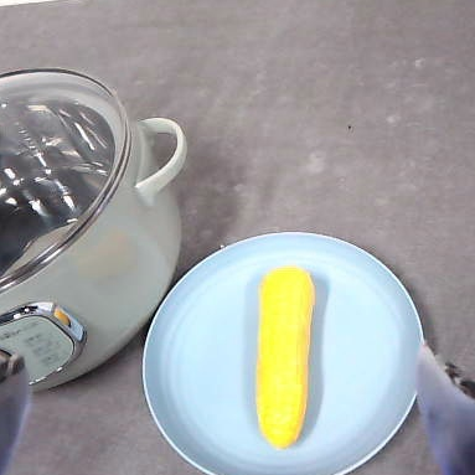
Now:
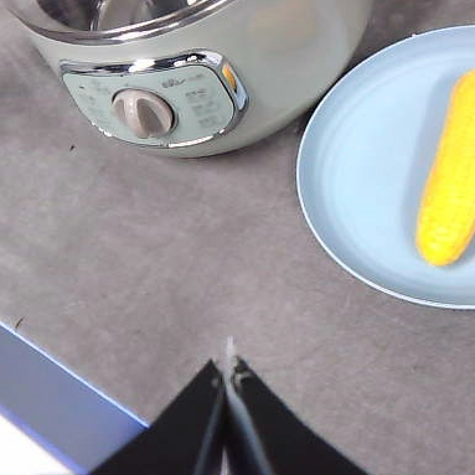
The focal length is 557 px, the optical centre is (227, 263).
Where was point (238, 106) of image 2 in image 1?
[77, 338]
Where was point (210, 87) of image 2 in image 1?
[46, 331]
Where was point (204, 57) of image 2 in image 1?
[36, 308]
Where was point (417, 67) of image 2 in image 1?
[229, 273]
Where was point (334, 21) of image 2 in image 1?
[149, 253]
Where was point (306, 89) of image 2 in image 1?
[140, 308]
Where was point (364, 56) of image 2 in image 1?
[185, 269]
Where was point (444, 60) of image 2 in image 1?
[249, 264]
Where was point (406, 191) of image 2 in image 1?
[244, 382]
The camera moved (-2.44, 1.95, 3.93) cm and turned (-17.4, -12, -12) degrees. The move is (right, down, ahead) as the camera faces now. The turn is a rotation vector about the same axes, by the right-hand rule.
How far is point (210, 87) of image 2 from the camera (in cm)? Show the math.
Same point in image 1: (46, 331)
Lens distortion: small
Corrected for the turn = (46, 331) rotated by (17.4, 12, 12) degrees = (174, 135)
Parallax in y = 135 - 87 = 48 px
Pixels from centre = 135 - 263 = -128 px
Depth = (focal length × move down - pixels from centre × move ahead) / parallax = (557 × 1.95 - (-128) × 3.93) / 48 = (1086.15 - (-503.04)) / 48 = 1589.19 / 48 = 33.1 cm
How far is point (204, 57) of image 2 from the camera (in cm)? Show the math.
Same point in image 1: (36, 308)
Lens distortion: small
Corrected for the turn = (36, 308) rotated by (17.4, 12, 12) degrees = (168, 111)
Parallax in y = 111 - 57 = 54 px
Pixels from centre = 111 - 263 = -152 px
Depth = (focal length × move down - pixels from centre × move ahead) / parallax = (557 × 1.95 - (-152) × 3.93) / 54 = (1086.15 - (-597.36)) / 54 = 1683.51 / 54 = 31.2 cm
